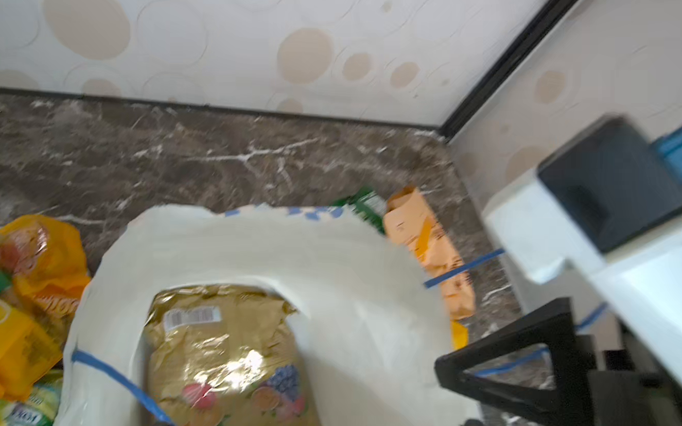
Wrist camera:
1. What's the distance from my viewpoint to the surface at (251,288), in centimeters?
Estimated at 42.8cm.
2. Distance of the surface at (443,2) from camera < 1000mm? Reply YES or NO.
YES
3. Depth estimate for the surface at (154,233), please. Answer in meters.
0.237m from the camera.
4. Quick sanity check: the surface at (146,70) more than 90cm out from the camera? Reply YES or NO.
NO
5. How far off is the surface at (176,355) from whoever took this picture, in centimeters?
Looks like 34.6cm.
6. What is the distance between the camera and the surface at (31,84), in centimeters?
About 52.1cm from the camera.
